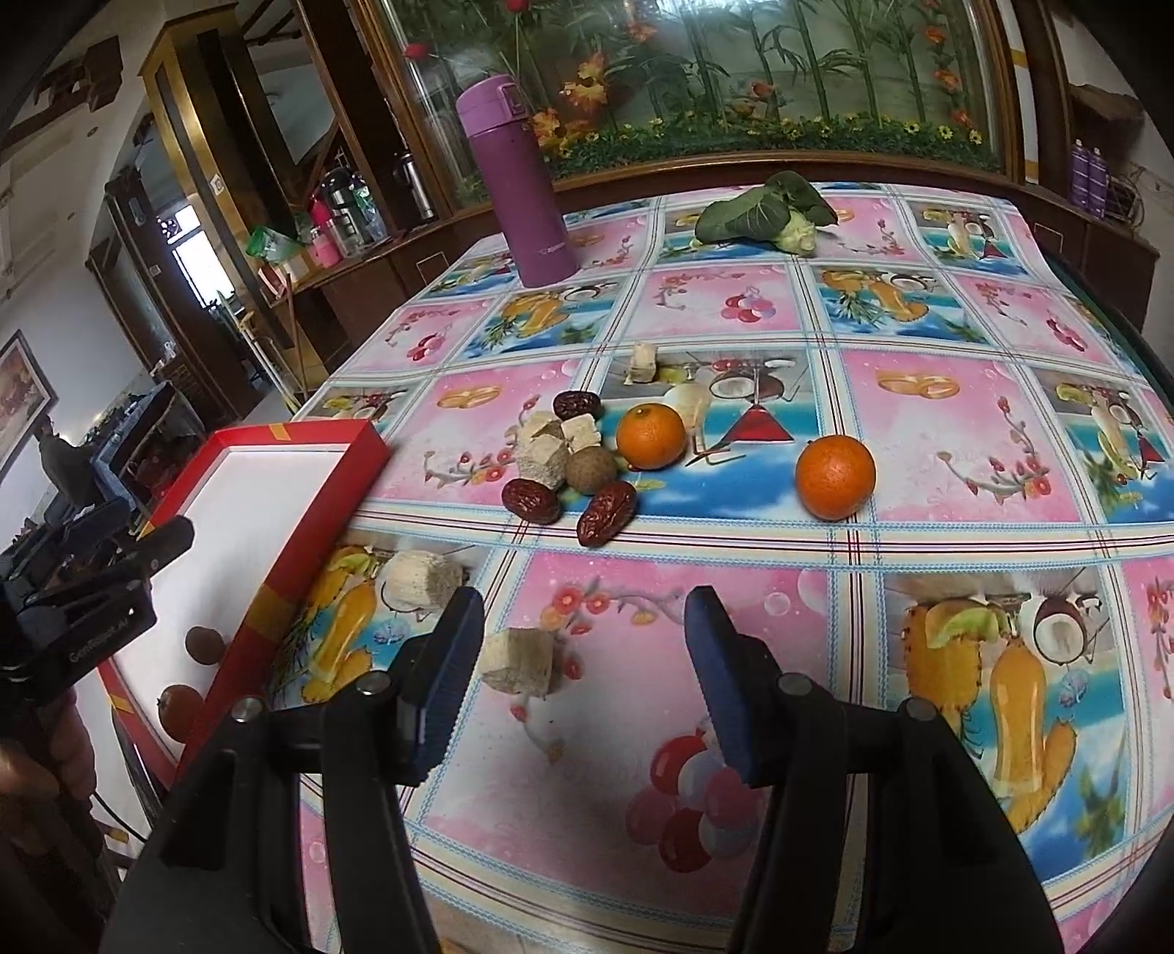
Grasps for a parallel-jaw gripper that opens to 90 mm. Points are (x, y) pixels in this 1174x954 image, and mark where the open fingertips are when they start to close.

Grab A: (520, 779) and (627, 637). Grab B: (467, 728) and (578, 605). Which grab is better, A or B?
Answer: B

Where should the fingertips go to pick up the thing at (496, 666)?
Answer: [[478, 715], [569, 619]]

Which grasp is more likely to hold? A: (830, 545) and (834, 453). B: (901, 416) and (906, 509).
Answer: A

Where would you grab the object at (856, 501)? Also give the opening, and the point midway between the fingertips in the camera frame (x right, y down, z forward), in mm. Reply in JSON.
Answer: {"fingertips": [[753, 470], [908, 488]], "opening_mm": 70, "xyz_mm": [104, -2, 168]}

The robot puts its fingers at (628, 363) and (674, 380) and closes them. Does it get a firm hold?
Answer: Yes

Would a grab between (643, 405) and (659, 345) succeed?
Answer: Yes

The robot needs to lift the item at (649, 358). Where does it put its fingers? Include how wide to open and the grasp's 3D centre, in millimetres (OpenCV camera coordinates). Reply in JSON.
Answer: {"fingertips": [[613, 381], [679, 366]], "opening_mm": 40, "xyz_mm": [38, -65, 259]}

